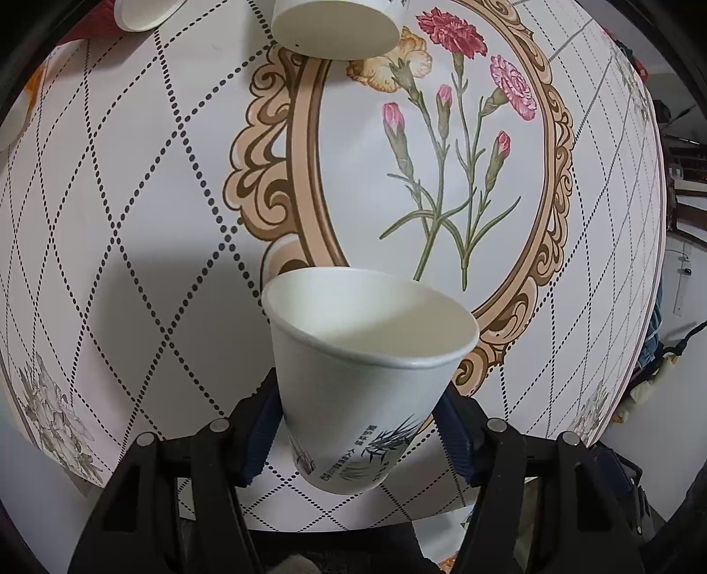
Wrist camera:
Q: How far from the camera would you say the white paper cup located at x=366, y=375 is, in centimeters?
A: 6.6 cm
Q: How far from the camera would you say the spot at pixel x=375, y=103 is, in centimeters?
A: 14.3 cm
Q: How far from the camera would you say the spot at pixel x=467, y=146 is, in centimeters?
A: 16.2 cm
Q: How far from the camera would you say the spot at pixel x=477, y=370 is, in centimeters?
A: 22.1 cm
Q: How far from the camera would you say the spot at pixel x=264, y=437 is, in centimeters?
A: 7.9 cm
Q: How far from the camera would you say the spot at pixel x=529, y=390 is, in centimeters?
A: 25.1 cm
